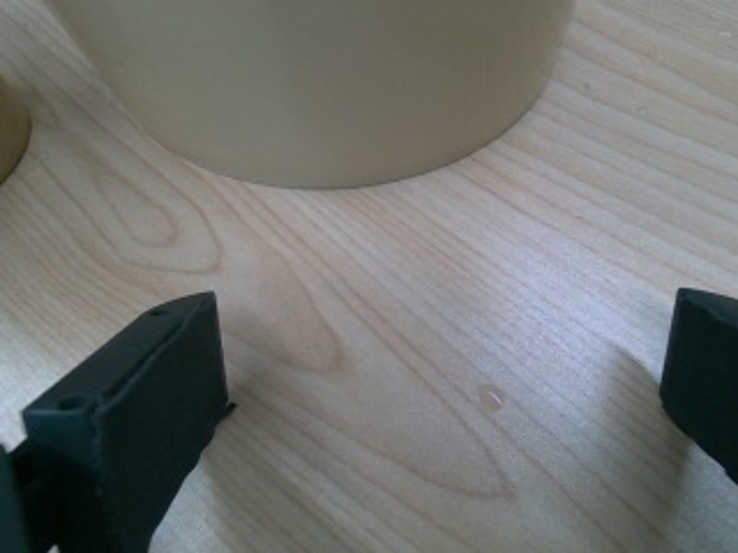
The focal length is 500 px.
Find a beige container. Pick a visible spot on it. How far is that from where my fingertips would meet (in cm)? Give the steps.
Where the fingertips would meet: pixel (437, 305), depth: about 11.2 cm
Beige container: pixel (305, 93), depth: about 9.6 cm
Forward = object depth - fingertip depth = 9.6 - 11.2 = -1.6 cm
Right of the fingertips: about -2.7 cm
Down from the fingertips: about -4.2 cm
Straight-line distance = sqrt(forward^2 + right^2 + down^2) = sqrt((-1.6)^2 + (-2.7)^2 + (-4.2)^2) = 5.2 cm
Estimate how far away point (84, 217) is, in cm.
12.0
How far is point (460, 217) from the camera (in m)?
0.120
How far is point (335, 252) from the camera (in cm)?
11.5
